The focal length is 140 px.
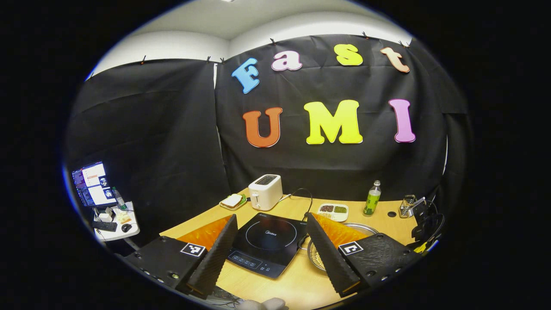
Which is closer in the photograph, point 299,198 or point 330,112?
point 330,112

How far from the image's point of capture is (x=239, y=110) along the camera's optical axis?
37.46 inches

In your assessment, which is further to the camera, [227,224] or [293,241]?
[293,241]

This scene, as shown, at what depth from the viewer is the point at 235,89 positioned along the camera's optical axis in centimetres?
93.1

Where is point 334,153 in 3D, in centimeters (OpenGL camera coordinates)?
(34.3, 2.8, -73.5)

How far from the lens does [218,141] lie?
1.03 meters

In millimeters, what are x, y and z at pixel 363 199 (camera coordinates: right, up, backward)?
(557, -293, -694)

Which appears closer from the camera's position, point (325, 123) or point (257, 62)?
point (325, 123)

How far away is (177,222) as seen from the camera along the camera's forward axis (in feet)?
2.42

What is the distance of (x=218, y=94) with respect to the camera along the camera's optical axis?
39.71 inches

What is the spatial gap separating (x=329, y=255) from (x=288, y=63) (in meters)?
1.02

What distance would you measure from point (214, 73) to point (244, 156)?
90.5 centimetres

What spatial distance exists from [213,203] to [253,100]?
0.96 meters

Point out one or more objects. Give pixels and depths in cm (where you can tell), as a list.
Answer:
- cooktop (267,243): 39.3 cm
- tray (333,210): 58.5 cm
- toaster (265,192): 65.0 cm
- pot (314,255)

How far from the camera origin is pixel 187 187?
832mm

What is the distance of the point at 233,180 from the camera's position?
110.7 cm

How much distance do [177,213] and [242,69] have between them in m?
1.34

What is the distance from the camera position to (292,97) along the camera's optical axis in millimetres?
765
